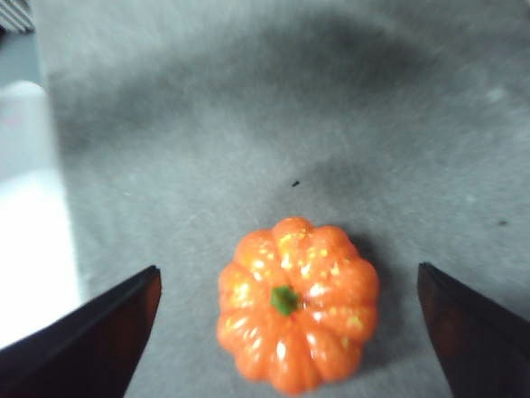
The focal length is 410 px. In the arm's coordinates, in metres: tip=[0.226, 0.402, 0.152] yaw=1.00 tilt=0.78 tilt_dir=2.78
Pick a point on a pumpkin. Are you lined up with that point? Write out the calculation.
Pumpkin: at (298, 302)
Going straight down, the gripper lands at: (319, 300)
Gap right in the picture ≈ -0.009 m
Gap up in the picture ≈ 0.000 m
Picture right, in the arm's axes = (cos(yaw), sin(yaw)) = (cos(1.00), sin(1.00)) = (0.540, 0.841)
Picture up, in the arm's axes = (-sin(yaw), cos(yaw)) = (-0.841, 0.540)
Move = gap right * picture right + gap up * picture up = -0.009 * (0.540, 0.841) + 0.000 * (-0.841, 0.540) = (-0.005, -0.008) m
Target = tip + move = (0.226, 0.402) + (-0.005, -0.008) = (0.221, 0.394) m
Length of the move = sqrt((-0.005)^2 + (-0.008)^2) = 0.009 m
Lined up (within 0.02 m)? 0.009 < 0.02, so yes
